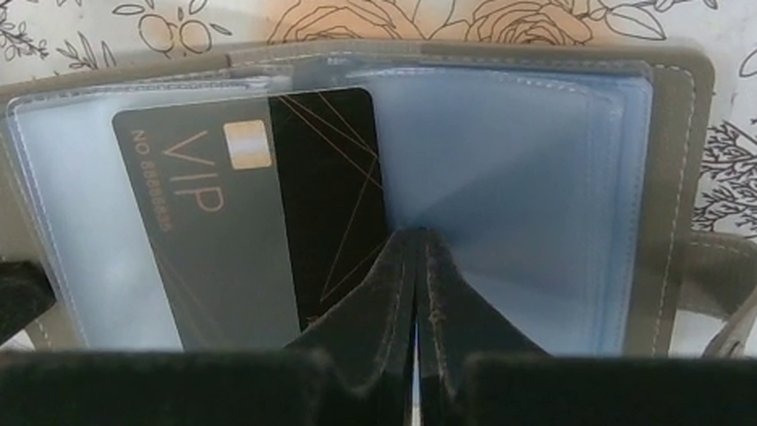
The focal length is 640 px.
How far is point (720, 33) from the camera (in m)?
0.121
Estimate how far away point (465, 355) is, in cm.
7.8
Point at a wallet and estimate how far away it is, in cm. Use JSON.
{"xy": [549, 159], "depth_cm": 13.2}
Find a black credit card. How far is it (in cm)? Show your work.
Position in the image: (257, 191)
Opposite edges: (148, 235), (384, 207)
Size in pixels = sqrt((384 - 148)**2 + (235 - 207)**2) = 238 px
Real size ~ 5.3 cm
Depth = focal length * real size / size in pixels = 640 * 5.3 / 238 = 14.3 cm
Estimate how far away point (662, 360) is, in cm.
3.4
